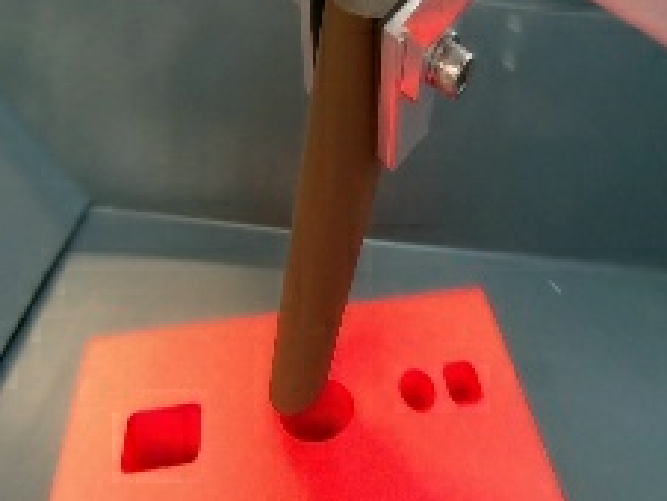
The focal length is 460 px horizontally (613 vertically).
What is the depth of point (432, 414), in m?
0.233
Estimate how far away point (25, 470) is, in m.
0.255
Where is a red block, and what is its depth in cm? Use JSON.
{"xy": [423, 455], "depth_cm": 22.0}
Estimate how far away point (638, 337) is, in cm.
32.9
